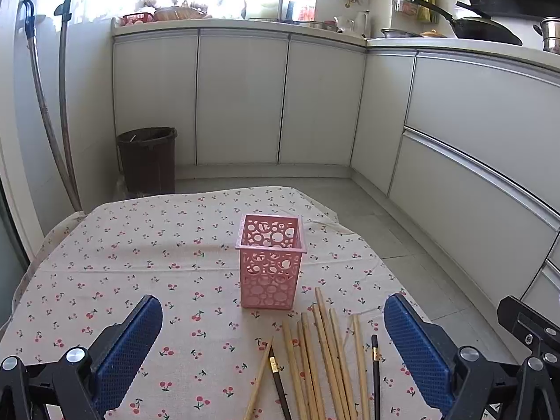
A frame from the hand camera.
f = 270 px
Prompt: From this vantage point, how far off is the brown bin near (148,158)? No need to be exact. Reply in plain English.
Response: Its depth is about 930 millimeters.

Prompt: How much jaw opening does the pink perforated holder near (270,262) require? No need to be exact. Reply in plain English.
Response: Around 69 millimeters, I'd say.

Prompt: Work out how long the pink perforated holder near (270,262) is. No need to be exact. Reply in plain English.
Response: Looks like 124 millimeters.

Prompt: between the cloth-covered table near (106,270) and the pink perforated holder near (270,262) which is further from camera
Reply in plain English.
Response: The more distant is the cloth-covered table.

